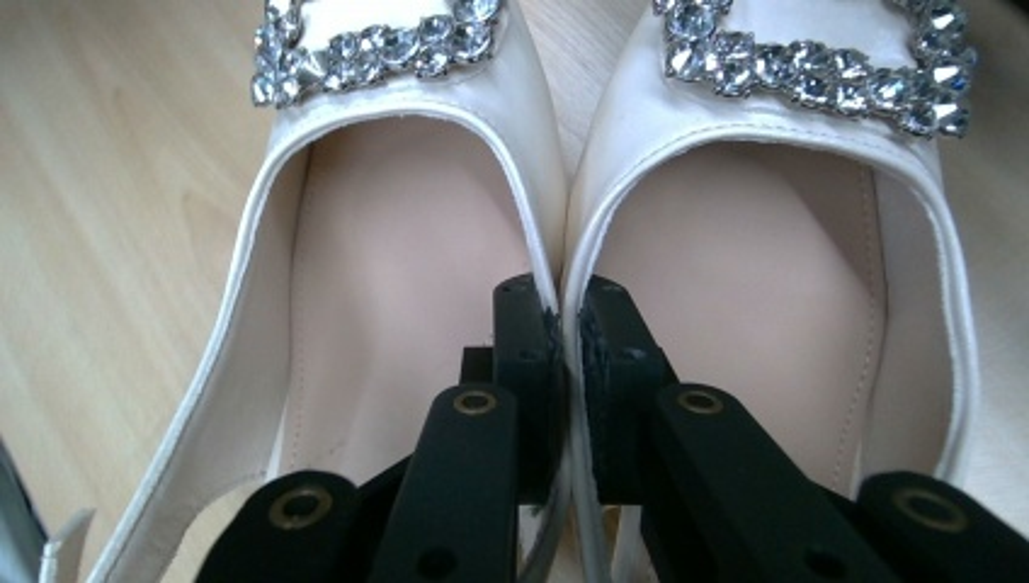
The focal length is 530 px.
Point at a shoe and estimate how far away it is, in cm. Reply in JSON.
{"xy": [758, 212], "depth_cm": 14.2}
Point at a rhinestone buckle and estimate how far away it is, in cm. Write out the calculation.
Location: (826, 78)
Edge pixels: (666, 69), (971, 69)
Apparent size = 971 − 666 = 305 px
True size ≈ 5.0 cm
Distance = focal length × true size ÷ apparent size = 530 × 5.0 ÷ 305 = 8.7 cm
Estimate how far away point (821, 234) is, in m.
0.134
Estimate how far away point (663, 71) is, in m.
0.095
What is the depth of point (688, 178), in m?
0.149
